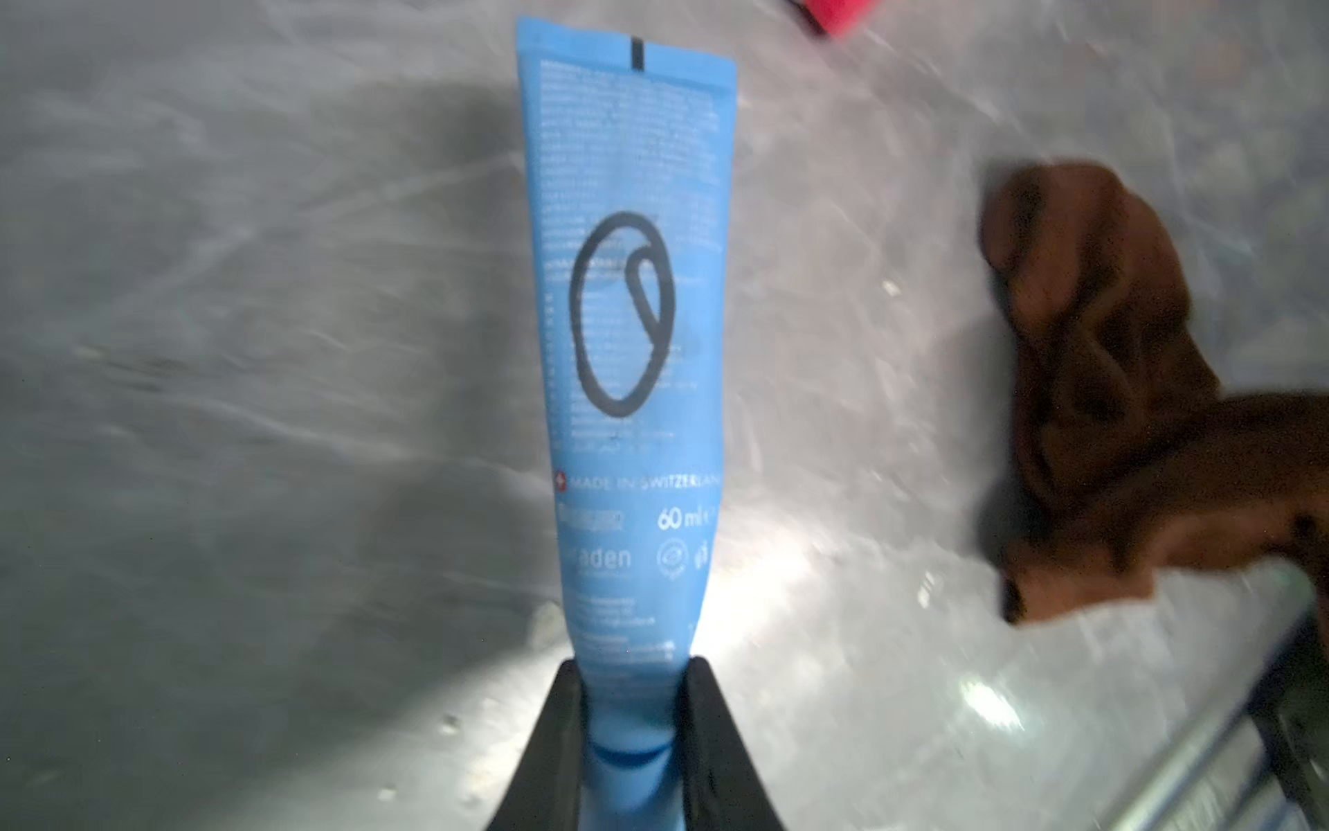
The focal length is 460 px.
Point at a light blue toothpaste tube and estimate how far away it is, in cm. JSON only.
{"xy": [632, 323], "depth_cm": 8.4}
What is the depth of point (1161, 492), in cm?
18.1
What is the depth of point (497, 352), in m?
0.145
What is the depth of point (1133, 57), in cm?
24.8
